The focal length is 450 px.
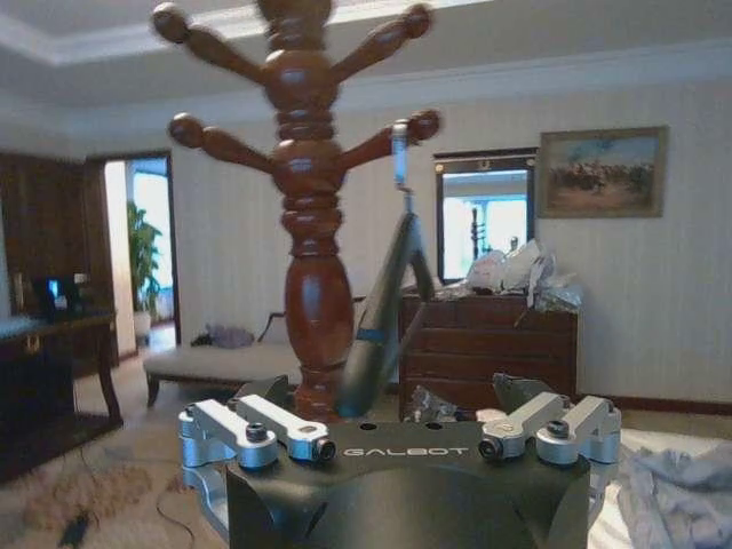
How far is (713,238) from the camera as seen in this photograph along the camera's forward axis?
10.006ft

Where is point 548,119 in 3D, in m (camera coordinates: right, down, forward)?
(1.301, -1.166, 3.242)

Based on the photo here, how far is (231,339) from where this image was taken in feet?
12.184

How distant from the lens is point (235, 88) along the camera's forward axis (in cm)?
367.5

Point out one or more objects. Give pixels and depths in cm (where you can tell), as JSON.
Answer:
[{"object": "slim black hanger", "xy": [383, 319]}, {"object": "turned dark wooden coat stand", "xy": [307, 229], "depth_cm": 49.9}]

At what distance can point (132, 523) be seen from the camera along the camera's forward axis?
6.658 feet

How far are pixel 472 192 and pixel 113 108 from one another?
337.9 cm

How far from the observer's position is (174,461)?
259.1cm

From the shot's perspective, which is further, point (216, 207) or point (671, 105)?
point (216, 207)

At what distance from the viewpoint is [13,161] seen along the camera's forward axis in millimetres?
3596

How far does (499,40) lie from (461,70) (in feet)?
1.634

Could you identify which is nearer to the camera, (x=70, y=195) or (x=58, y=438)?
(x=58, y=438)

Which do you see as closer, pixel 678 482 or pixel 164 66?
pixel 678 482

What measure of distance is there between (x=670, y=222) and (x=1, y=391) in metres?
4.364

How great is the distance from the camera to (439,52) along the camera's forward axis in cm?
301.9

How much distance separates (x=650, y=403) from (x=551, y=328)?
109.0 centimetres

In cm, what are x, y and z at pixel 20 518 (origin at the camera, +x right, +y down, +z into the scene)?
(-162.2, 110.9, 208.6)

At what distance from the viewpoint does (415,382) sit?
315.9cm
